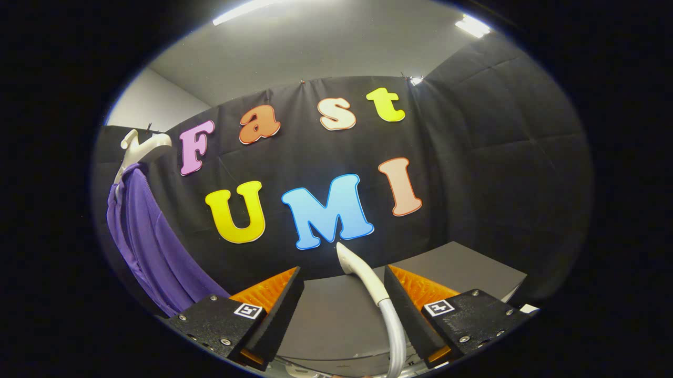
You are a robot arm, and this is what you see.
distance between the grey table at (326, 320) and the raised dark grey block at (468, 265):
340 mm.
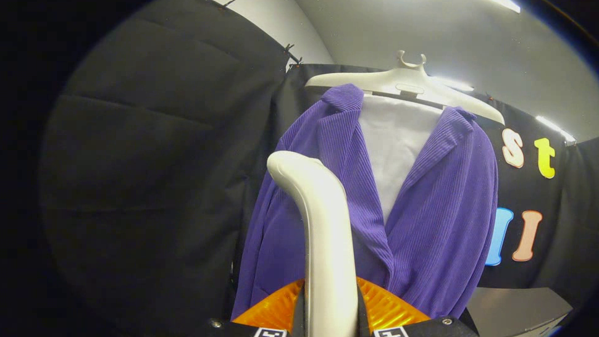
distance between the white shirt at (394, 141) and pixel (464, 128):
108 mm.
